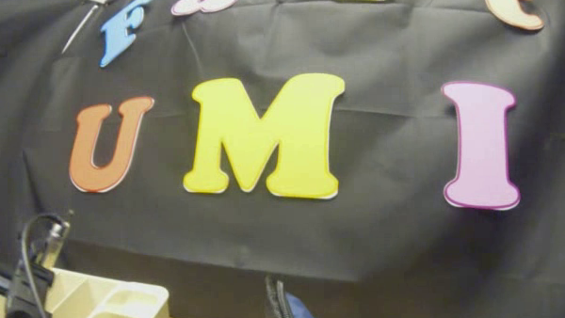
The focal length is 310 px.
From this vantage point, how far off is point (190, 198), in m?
Approximately 0.713 m.
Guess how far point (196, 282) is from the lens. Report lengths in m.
Approximately 0.657 m.
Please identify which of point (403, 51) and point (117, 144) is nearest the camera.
Point (403, 51).
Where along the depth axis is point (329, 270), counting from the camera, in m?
Approximately 0.581 m.
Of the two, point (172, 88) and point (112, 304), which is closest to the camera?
Point (112, 304).
